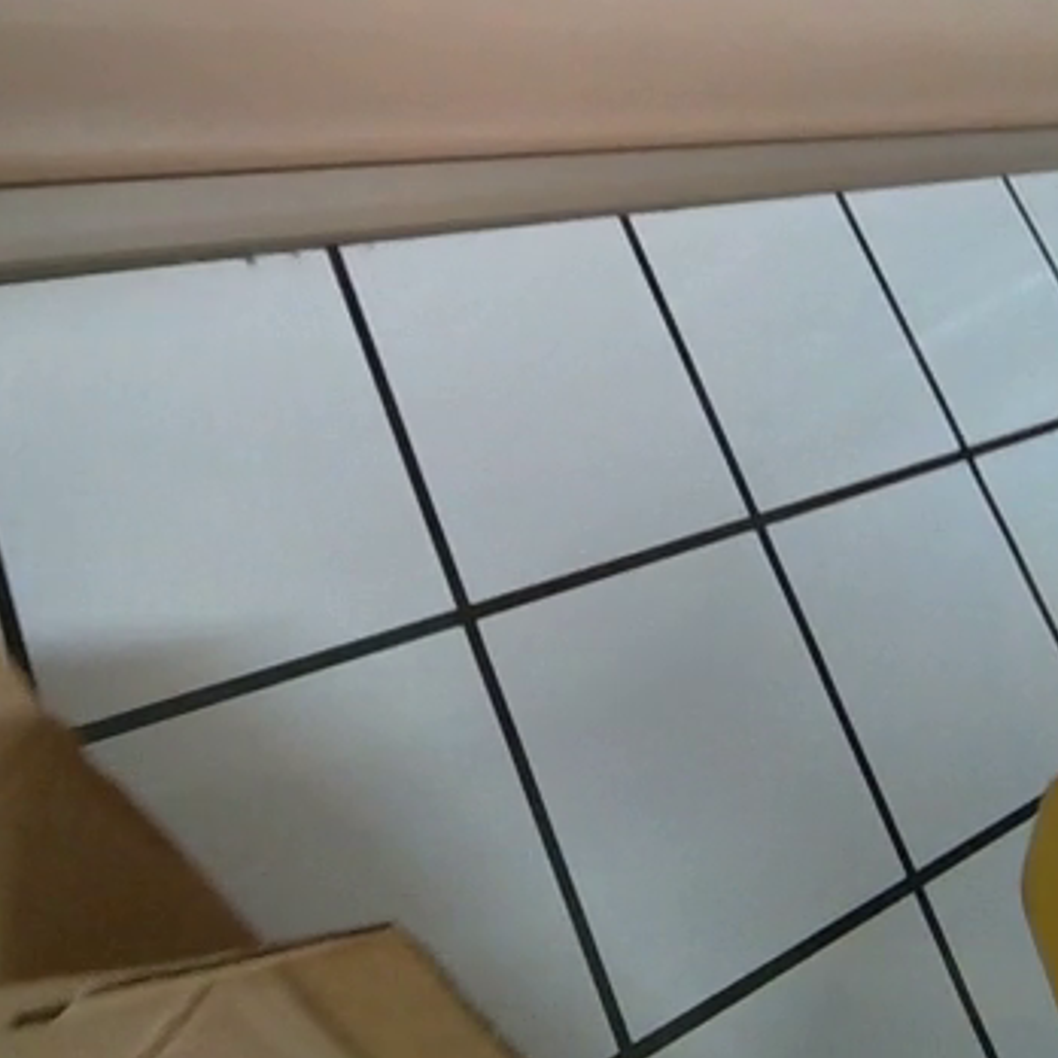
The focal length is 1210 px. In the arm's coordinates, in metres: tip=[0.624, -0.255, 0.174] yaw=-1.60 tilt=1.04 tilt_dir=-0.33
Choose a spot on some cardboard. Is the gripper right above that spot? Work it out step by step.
Cardboard: at (41, 962)
Going straight down, the gripper lands at: (52, 953)
Gap right in the image ≈ -0.002 m
Gap up in the image ≈ -0.001 m
Image right, in the arm's axes = (cos(yaw), sin(yaw)) = (cos(-1.60), sin(-1.60)) = (-0.029, -1.000)
Image up, in the arm's axes = (-sin(yaw), cos(yaw)) = (1.000, -0.029)
Move = gap right * image right + gap up * image up = -0.002 * (-0.029, -1.000) + (-0.001) * (1.000, -0.029) = (-0.001, 0.002) m
Target = tip + move = (0.624, -0.255) + (-0.001, 0.002) = (0.623, -0.253) m
Length of the move = sqrt((-0.001)^2 + 0.002^2) = 0.002 m
Lined up (within 0.02 m)? 0.002 < 0.02, so yes
